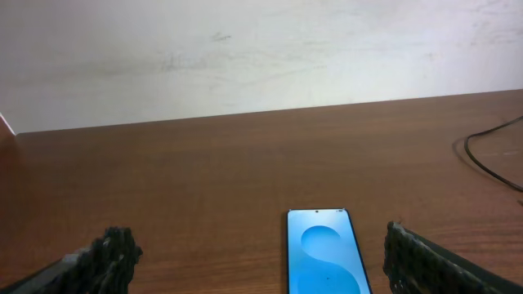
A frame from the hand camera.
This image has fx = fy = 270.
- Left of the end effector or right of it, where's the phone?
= right
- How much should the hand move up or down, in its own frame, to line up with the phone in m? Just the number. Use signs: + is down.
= +0.148
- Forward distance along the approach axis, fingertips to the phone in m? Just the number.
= 0.117
